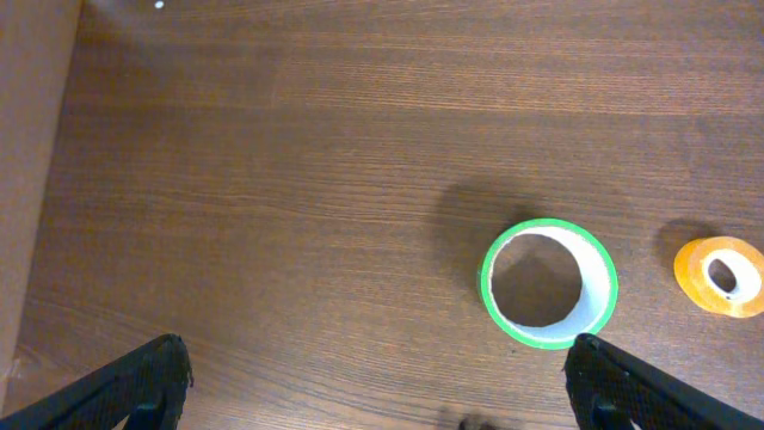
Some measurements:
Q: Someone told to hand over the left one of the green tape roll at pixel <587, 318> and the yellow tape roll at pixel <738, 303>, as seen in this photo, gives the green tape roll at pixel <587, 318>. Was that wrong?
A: No.
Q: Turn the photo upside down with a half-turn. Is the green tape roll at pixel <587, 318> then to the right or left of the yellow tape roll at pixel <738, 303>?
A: Right.
